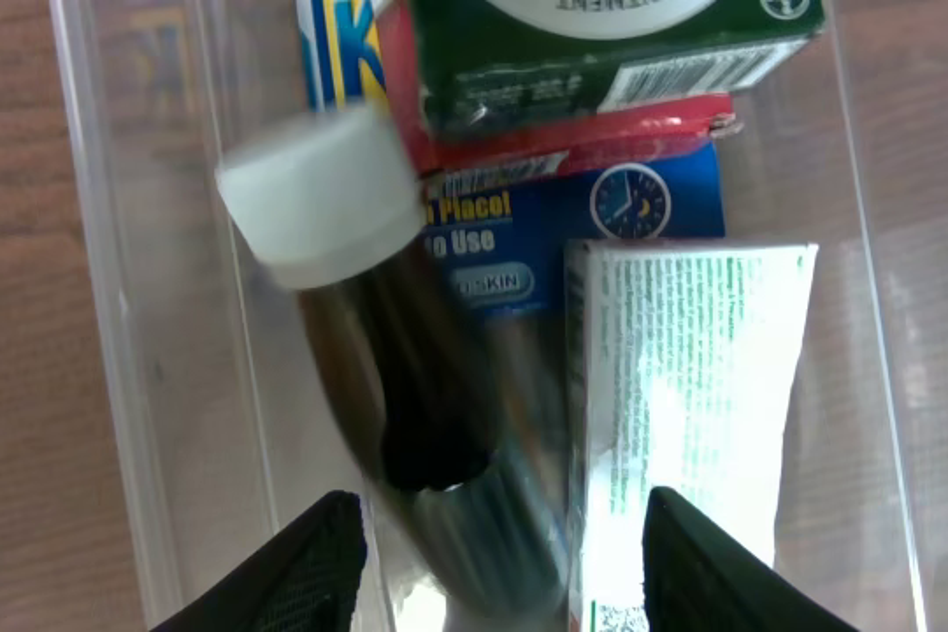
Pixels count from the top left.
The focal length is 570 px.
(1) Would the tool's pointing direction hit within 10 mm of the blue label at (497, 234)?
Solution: No
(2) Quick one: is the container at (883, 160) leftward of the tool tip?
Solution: No
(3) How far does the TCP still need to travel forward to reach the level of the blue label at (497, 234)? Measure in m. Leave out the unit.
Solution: 0.065
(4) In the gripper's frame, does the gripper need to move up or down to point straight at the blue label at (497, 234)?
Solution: up
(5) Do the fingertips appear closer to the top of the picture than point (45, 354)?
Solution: No
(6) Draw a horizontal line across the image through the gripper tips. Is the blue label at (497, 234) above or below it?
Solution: Above
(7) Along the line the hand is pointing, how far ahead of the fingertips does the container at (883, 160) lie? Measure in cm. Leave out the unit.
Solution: 11.4
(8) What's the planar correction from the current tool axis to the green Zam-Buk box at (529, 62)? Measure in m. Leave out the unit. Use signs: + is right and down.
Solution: (0.007, -0.069)
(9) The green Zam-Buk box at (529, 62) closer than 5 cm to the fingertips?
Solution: No
